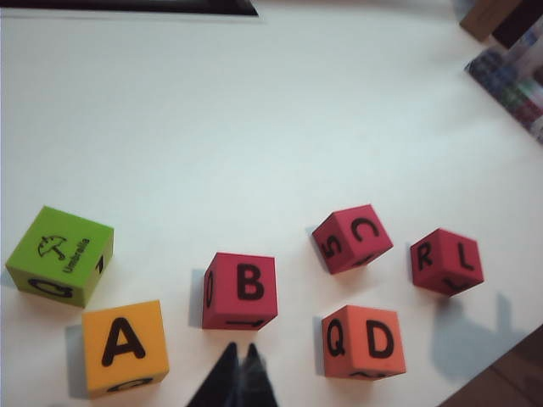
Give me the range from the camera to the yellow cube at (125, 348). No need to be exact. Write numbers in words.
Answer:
ten inches
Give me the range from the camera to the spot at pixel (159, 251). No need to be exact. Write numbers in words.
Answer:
fourteen inches
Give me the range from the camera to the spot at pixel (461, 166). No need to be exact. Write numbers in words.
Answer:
twenty-three inches
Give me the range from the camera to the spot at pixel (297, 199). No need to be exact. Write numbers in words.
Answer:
seventeen inches
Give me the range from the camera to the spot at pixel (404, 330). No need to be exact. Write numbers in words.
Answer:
sixteen inches
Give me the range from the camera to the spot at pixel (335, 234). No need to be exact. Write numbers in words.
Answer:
fifteen inches
